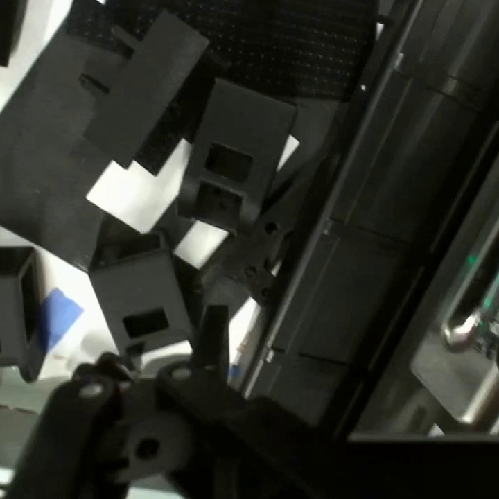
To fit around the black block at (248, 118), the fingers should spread five centimetres.
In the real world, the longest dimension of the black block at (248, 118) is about eight centimetres.
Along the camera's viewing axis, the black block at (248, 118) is twenty-seven centimetres out.
